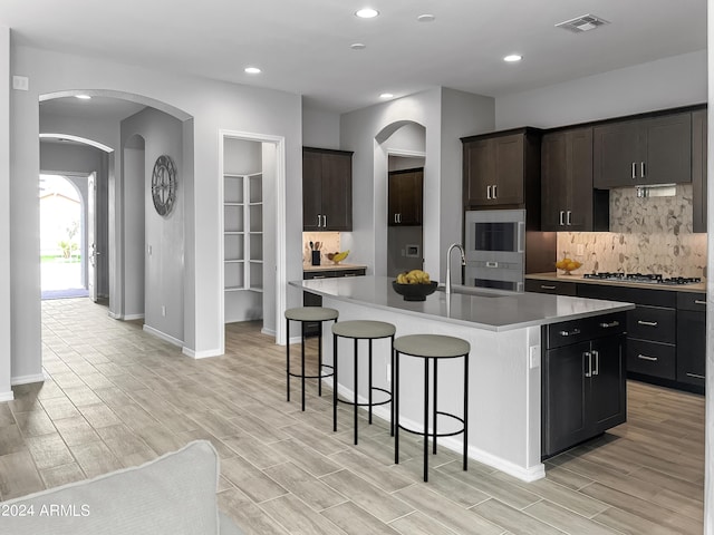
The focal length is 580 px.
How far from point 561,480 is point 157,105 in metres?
4.95

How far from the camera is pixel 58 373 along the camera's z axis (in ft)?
17.4

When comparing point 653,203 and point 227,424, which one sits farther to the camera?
point 653,203

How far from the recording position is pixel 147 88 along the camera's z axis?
555 centimetres

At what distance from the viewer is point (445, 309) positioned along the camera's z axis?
11.0 ft

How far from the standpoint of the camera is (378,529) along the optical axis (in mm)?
2520

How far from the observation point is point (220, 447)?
11.4ft

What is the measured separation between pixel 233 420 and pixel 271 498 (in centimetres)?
124

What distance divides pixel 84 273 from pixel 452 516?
12.1 metres

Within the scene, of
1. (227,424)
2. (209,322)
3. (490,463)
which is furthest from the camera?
(209,322)

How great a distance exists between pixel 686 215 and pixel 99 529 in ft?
17.9

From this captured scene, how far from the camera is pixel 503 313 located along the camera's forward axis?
124 inches

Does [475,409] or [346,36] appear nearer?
[475,409]

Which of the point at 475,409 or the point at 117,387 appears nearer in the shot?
the point at 475,409

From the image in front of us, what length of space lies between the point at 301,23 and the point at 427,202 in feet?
8.68

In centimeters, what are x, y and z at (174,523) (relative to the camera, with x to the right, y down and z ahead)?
(-30, 41, 93)

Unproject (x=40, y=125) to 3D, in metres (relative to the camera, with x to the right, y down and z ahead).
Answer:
(-4.18, -1.88, 7.61)

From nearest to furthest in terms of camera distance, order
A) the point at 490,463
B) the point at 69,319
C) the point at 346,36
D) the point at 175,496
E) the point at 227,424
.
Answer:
the point at 175,496 < the point at 490,463 < the point at 227,424 < the point at 346,36 < the point at 69,319

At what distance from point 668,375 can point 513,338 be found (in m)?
2.43

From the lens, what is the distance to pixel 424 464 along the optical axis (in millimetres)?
2971

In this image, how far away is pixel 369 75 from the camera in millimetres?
5777

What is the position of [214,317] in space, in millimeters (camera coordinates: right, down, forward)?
(-1499, 523, 6066)

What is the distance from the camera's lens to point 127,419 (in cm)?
401
